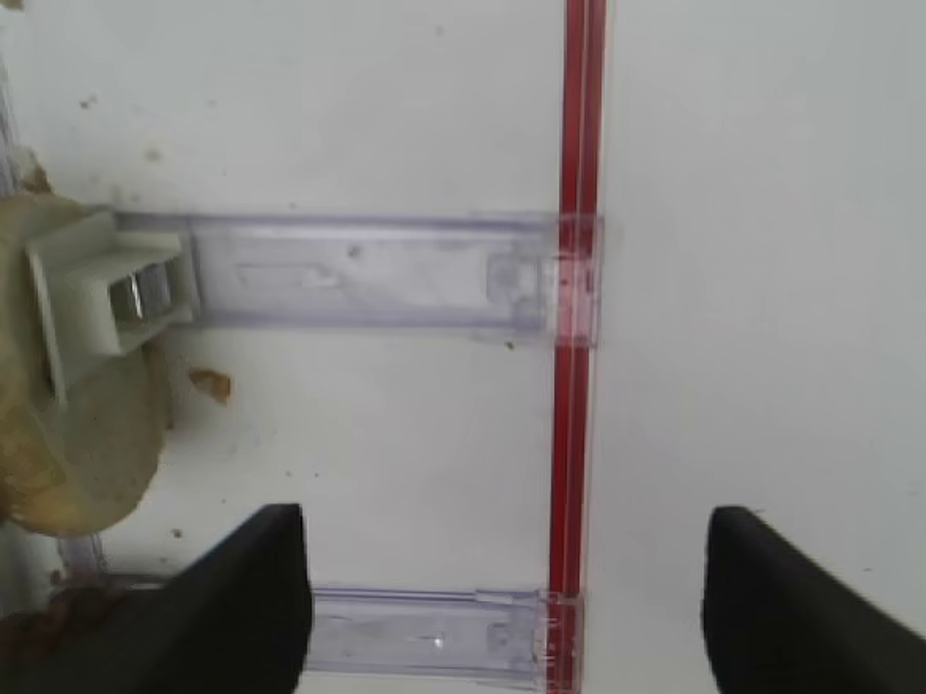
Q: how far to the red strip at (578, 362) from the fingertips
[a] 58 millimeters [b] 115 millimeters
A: [b]
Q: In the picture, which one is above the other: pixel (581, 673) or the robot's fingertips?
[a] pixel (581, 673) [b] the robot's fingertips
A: [b]
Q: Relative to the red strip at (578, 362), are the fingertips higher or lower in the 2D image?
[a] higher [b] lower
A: [b]
